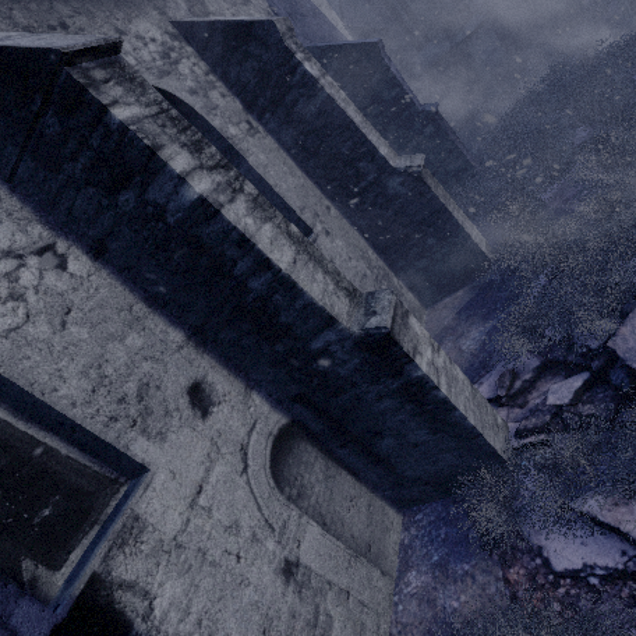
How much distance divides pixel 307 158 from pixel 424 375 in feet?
15.8

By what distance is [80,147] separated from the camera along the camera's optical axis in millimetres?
3355

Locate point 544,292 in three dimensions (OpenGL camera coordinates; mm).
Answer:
(2886, 306, -5679)

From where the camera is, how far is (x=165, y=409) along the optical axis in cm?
361

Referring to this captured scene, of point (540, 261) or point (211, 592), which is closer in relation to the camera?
point (211, 592)

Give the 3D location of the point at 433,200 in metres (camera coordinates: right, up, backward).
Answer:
(1.85, 1.85, -7.30)

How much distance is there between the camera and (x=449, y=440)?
4215 millimetres

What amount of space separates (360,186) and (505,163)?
397 centimetres

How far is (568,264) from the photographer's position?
5634mm

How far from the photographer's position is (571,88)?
976cm

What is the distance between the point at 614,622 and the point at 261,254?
3.62 m

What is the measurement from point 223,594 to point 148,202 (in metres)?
3.00

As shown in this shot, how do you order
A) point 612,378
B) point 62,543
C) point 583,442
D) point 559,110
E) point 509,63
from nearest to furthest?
point 62,543, point 583,442, point 612,378, point 559,110, point 509,63

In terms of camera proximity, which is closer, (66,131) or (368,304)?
(66,131)

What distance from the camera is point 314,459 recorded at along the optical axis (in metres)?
4.49

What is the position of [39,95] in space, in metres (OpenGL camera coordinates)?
(-1.86, 1.47, -3.17)

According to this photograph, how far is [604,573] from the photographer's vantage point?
9.99 feet

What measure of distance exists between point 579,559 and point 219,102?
22.5 ft

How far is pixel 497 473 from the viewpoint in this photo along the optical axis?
153 inches

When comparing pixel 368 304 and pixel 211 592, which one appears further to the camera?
pixel 368 304

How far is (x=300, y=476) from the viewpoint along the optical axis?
425 centimetres

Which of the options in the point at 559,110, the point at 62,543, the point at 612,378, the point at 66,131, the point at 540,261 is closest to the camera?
the point at 62,543

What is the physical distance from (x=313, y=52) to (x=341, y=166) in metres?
4.60
